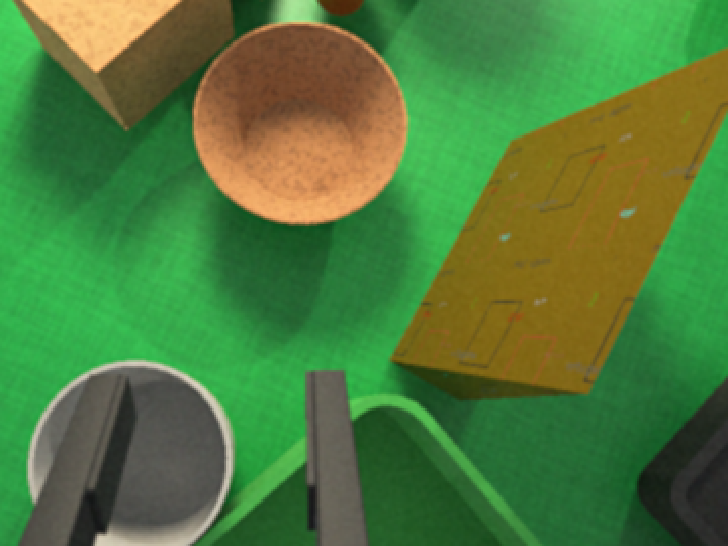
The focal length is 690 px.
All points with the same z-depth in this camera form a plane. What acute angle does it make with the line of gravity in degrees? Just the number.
77
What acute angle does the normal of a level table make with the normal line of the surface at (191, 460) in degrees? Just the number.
0
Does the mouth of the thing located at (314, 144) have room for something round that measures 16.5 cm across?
No.
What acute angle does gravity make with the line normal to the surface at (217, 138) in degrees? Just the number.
60
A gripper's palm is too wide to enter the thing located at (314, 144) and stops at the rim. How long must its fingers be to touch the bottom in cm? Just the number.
3.6
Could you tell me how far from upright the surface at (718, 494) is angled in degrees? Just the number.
90
